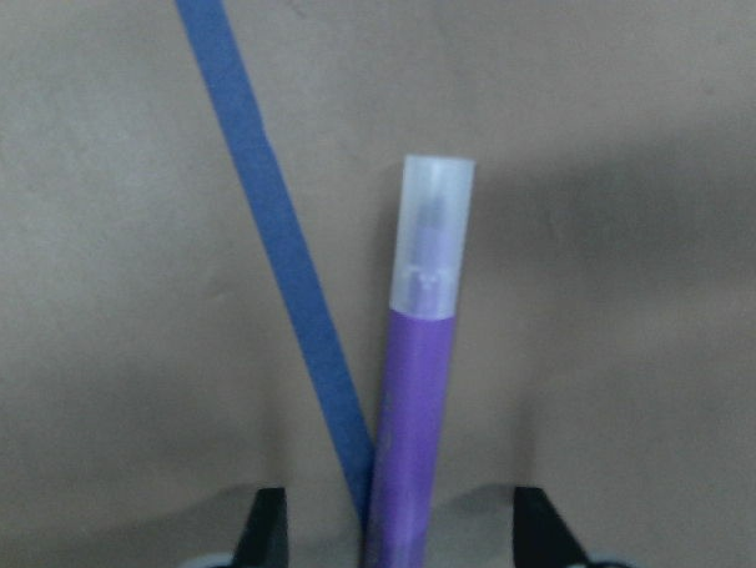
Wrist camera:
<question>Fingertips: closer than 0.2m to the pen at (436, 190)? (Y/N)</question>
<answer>Y.</answer>
